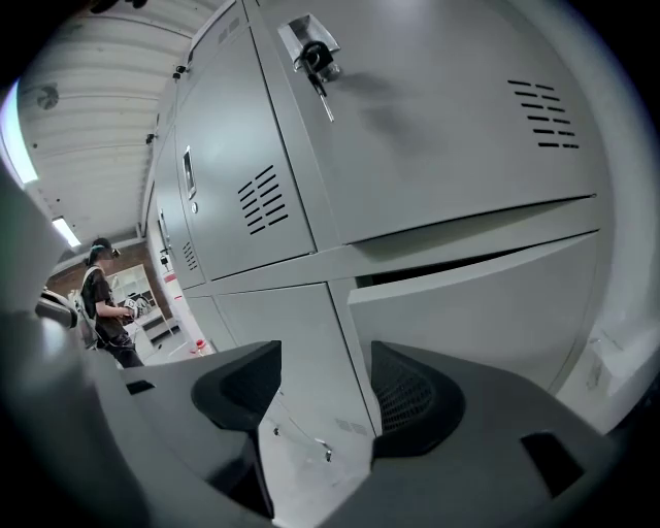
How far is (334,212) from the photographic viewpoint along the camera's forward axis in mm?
121

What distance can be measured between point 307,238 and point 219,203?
0.164m

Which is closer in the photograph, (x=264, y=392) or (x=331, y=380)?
(x=264, y=392)

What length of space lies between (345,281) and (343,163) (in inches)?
3.99

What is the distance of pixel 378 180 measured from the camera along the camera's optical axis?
0.100 m

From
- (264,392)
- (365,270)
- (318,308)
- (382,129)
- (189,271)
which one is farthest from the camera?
(189,271)

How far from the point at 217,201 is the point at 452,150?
0.281m

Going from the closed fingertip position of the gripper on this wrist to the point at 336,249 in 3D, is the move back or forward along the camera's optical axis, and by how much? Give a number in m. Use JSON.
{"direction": "forward", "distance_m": 0.034}

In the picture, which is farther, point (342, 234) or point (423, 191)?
point (342, 234)

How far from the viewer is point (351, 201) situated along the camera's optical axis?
0.372 feet

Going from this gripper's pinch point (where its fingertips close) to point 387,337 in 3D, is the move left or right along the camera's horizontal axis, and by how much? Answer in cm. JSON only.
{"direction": "right", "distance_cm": 4.6}

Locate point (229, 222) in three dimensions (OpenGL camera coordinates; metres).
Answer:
(-0.140, 0.061, -0.197)

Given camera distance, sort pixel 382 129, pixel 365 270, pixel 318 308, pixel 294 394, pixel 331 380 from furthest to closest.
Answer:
pixel 294 394, pixel 331 380, pixel 318 308, pixel 365 270, pixel 382 129

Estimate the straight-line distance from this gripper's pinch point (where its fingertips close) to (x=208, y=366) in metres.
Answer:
0.074

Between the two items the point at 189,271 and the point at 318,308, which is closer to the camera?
the point at 318,308

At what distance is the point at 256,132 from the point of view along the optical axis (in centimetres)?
13.8

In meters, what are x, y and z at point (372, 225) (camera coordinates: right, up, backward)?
(0.034, 0.030, -0.111)

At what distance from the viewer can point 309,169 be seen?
0.129m

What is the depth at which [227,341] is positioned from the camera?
1.130 feet

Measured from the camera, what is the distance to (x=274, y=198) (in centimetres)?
15.4

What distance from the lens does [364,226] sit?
4.50 inches

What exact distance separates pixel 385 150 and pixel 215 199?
0.240m

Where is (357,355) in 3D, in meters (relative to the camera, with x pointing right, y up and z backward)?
(0.035, -0.108, -0.170)

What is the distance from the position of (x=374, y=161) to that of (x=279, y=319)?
0.698 feet

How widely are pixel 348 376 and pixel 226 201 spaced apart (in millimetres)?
299

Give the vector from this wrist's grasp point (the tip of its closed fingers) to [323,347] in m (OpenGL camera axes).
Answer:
(0.001, -0.054, -0.083)

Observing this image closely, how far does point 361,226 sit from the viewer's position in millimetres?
115
